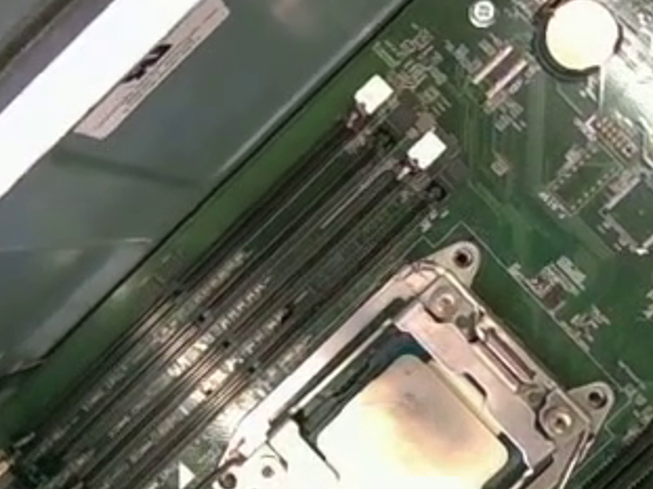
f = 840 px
Guess how far pixel (597, 43) is from the lens. (Unit: cm)

22.8 cm

Tell me by how much pixel (336, 45) is farther from the camera than pixel (64, 51). (Unit: cm)

13.0 cm

Work out how far pixel (645, 129) is from the camera's viewpoint. (Unit: cm)

23.4 cm

camera to pixel (139, 328) longer than camera to pixel (175, 3)?

Yes

